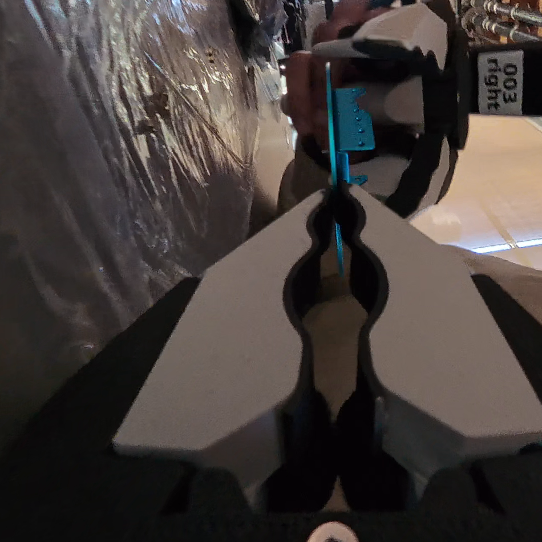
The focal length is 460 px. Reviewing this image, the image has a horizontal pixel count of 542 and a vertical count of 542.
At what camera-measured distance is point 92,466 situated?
0.07 meters

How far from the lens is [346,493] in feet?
0.80

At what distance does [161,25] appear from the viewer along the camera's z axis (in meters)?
0.19

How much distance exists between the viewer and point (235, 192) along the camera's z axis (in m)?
0.28

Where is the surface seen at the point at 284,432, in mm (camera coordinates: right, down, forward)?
(3, 24, 73)

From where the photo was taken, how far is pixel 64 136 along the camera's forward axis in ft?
0.33

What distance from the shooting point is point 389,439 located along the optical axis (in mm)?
73

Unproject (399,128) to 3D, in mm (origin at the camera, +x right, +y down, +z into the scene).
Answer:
(73, -81, 244)

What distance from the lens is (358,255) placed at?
103 mm

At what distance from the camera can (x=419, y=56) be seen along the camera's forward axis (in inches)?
7.07

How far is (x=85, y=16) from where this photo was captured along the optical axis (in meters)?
0.12

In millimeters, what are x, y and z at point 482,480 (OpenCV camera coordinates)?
(28, 27, 59)
